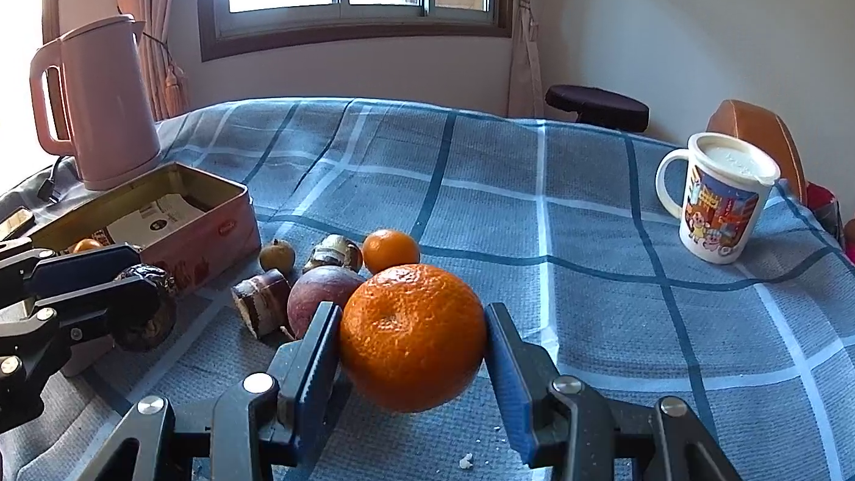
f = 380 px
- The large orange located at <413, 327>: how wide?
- roughly 42 millimeters
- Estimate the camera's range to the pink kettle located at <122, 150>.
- roughly 388 millimeters
